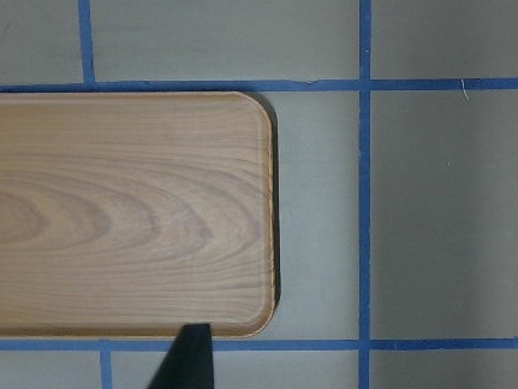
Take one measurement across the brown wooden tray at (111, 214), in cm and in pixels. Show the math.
Actual size: about 22.2 cm
Edge pixels: (112, 94), (112, 335)
Size in pixels = 335 - 94 = 241 px
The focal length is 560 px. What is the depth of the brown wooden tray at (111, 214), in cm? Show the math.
Depth = focal length * actual size / size in pixels = 560 * 22.2 / 241 = 51.6 cm
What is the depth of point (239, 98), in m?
0.490
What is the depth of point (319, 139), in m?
0.495
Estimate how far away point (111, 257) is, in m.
0.508
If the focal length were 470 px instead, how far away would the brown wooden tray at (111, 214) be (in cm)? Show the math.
Depth = focal length * actual size / size in pixels = 470 * 22.2 / 241 = 43.3 cm
